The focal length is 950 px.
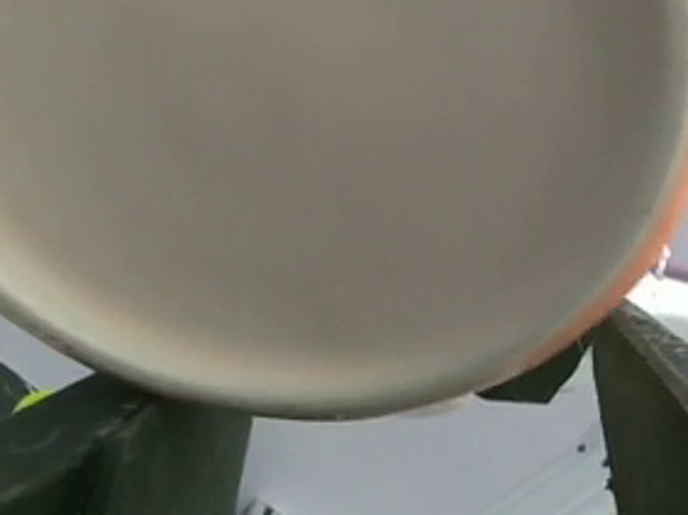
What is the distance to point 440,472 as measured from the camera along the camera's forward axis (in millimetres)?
871

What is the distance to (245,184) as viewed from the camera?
94mm

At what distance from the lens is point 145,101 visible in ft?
0.301

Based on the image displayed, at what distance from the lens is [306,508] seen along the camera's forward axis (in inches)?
34.92

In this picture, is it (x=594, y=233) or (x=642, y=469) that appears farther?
(x=642, y=469)

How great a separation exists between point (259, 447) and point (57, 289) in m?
0.793

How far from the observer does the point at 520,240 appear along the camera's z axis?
0.093m

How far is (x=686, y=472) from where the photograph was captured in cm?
9.5

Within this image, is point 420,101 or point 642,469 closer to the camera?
point 420,101

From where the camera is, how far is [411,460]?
87.0cm

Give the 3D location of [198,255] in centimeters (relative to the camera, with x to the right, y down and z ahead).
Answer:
(-1.4, 0.0, 9.6)

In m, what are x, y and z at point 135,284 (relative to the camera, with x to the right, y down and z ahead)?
(-0.020, 0.003, 0.097)

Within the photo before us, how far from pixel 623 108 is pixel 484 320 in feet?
0.085

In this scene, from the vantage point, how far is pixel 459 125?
0.089 metres

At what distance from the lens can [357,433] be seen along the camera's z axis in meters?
0.864

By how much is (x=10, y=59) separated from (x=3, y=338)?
754mm

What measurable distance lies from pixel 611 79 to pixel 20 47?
54 millimetres

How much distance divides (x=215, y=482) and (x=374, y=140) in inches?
2.17

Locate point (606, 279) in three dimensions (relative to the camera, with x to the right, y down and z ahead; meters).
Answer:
(0.026, 0.002, 0.092)

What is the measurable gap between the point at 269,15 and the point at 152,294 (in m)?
0.030
